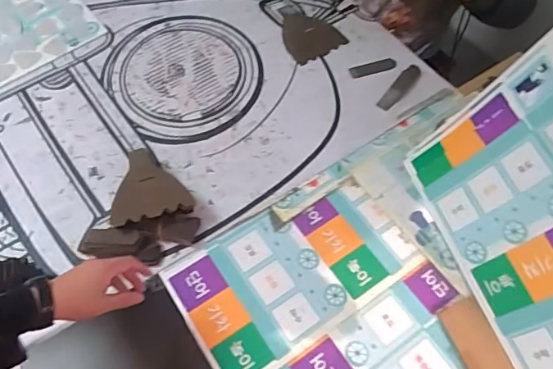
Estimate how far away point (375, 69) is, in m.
1.083
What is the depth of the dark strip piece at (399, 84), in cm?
105.8
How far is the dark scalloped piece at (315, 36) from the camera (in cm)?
113.1
